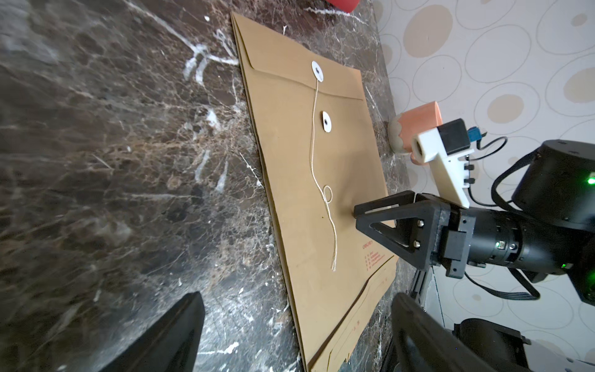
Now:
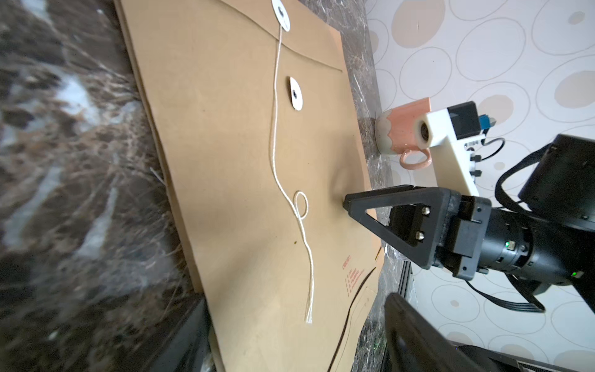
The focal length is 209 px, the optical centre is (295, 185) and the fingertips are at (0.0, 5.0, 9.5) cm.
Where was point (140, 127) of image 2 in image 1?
[235, 131]
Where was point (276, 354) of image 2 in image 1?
[312, 275]
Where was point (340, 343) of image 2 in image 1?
[358, 297]
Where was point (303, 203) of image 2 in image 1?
[329, 193]
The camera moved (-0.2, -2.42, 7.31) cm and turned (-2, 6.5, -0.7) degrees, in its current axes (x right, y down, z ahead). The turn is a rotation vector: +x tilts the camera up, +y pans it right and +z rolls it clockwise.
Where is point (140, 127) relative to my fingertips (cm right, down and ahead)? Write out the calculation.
Match in image 1: (235, 131)
Lens distortion: small
Without the rotation = (235, 131) rotated by (2, -6.5, 0.7) degrees = (208, 120)
Parallax in x = 208 - 140 = 68 px
Pixels from centre = 208 - 295 = -87 px
Depth = (focal length · move right - pixels from centre · move ahead) / parallax = (209 · (-0.2) - (-87) · 7.31) / 68 = (-41.8 - (-635.97)) / 68 = 594.17 / 68 = 8.7 cm
Right of the camera = (x - centre x) · depth / focal length = (140 - 295) · 8.7 / 209 = -6.5 cm
Down from the camera = (y - centre y) · depth / focal length = (127 - 185) · 8.7 / 209 = -2.4 cm
From the fingertips = (right, down, depth) - fingertips = (-6.5, -2.4, 8.7) - (0.0, 5.0, 9.5) = (-6.5, -7.4, -0.8) cm
Would closing now pinch that exact spot? no
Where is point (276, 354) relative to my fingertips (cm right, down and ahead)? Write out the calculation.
Match in image 1: (312, 275)
Lens distortion: small
Without the rotation = (312, 275) rotated by (2, -6.5, 0.7) degrees = (287, 266)
Parallax in y = 266 - 354 = -88 px
Pixels from centre = 266 - 185 = 81 px
Depth = (focal length · move down - pixels from centre · move ahead) / parallax = (209 · (-2.42) - 81 · 7.31) / (-88) = (-505.78 - 592.11) / (-88) = -1097.89 / (-88) = 12.5 cm
Right of the camera ≈ -1.1 cm
Down from the camera ≈ 9.5 cm
From the fingertips = (right, down, depth) - fingertips = (-1.1, 9.5, 12.5) - (0.0, 5.0, 9.5) = (-1.1, 4.5, 3.0) cm
Would closing now pinch that exact spot? no
